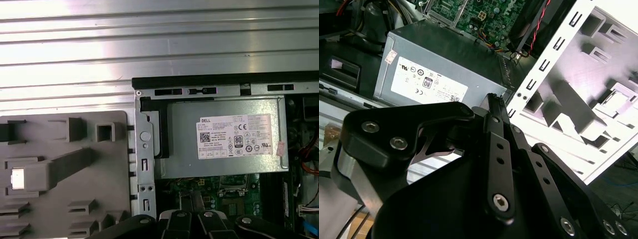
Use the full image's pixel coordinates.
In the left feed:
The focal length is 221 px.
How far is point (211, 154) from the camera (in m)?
0.224
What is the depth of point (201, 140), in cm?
22.4
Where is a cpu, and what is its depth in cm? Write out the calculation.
Position in the image: (19, 178)
Edge pixels: (17, 167), (17, 189)
Size in pixels = 189 - 167 = 22 px
Real size ≈ 3.5 cm
Depth = focal length × real size / size in pixels = 221 × 3.5 / 22 = 35.2 cm
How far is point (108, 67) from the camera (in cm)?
38.4
